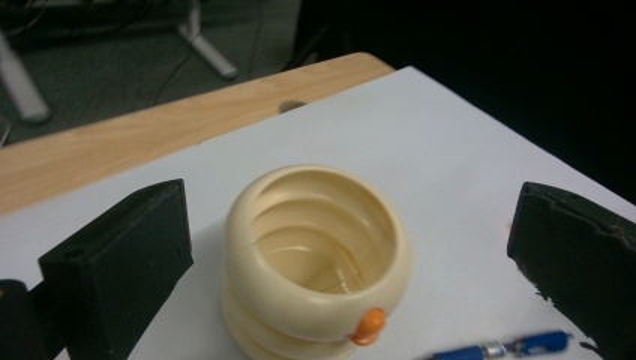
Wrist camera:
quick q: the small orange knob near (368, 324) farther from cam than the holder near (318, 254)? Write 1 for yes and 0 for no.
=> 0
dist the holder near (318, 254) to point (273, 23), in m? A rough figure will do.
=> Looks like 2.06 m.
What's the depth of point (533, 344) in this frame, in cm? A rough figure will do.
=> It's roughly 25 cm from the lens.
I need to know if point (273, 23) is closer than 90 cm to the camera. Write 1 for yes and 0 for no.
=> 0
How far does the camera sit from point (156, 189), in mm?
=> Close to 80 mm.
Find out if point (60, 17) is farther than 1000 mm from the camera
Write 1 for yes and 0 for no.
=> 1
